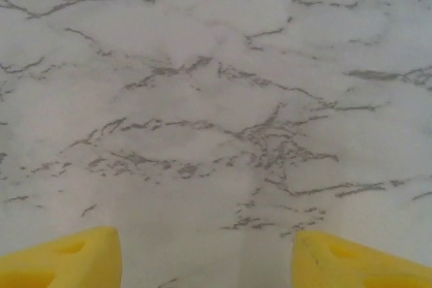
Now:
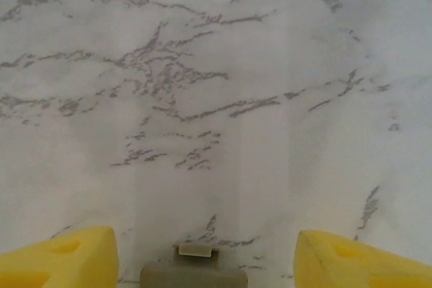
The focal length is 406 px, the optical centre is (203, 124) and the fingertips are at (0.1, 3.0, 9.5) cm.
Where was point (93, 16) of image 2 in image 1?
[219, 90]
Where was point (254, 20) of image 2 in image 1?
[368, 109]
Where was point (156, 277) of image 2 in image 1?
out of view
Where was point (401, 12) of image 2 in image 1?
out of view
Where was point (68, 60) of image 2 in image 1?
[192, 128]
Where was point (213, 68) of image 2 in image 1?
[325, 150]
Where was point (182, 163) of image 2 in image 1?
[287, 234]
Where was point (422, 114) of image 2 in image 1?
out of view
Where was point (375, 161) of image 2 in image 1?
out of view
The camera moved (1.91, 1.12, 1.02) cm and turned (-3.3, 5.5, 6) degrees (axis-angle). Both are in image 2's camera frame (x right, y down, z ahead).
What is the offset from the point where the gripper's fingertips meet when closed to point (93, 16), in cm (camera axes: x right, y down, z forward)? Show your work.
Same point in image 1: (219, 90)
Lens distortion: small
Without the rotation = (219, 90) rotated by (3.3, -5.5, -6) degrees = (175, 67)
Parallax in x = 175 - 93 = 82 px
Pixels from centre = 175 - 203 = -28 px
Depth = (focal length · move right - pixels from centre · move ahead) / parallax = (406 · 1.91 - (-28) · 1.02) / 82 = (775.46 - (-28.56)) / 82 = 804.02 / 82 = 9.8 cm
Right of the camera = (x - centre x) · depth / focal length = (93 - 203) · 9.8 / 406 = -2.7 cm
Down from the camera = (y - centre y) · depth / focal length = (16 - 124) · 9.8 / 406 = -2.6 cm
From the fingertips = (right, down, depth) - fingertips = (-2.7, -2.6, 9.8) - (0.1, 3.0, 9.5) = (-2.8, -5.6, 0.3) cm
If I closed now, would that point be between the fingertips? no
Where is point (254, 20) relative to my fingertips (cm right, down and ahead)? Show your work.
Same point in image 1: (368, 109)
Lens distortion: small
Without the rotation = (368, 109) rotated by (3.3, -5.5, -6) degrees = (321, 72)
Parallax in x = 321 - 254 = 67 px
Pixels from centre = 321 - 203 = 118 px
Depth = (focal length · move right - pixels from centre · move ahead) / parallax = (406 · 1.91 - 118 · 1.02) / 67 = (775.46 - 120.36) / 67 = 655.1 / 67 = 9.8 cm
Right of the camera = (x - centre x) · depth / focal length = (254 - 203) · 9.8 / 406 = 1.2 cm
Down from the camera = (y - centre y) · depth / focal length = (20 - 124) · 9.8 / 406 = -2.5 cm
From the fingertips = (right, down, depth) - fingertips = (1.2, -2.5, 9.8) - (0.1, 3.0, 9.5) = (1.1, -5.5, 0.3) cm
If I closed now, would that point be between the fingertips? no
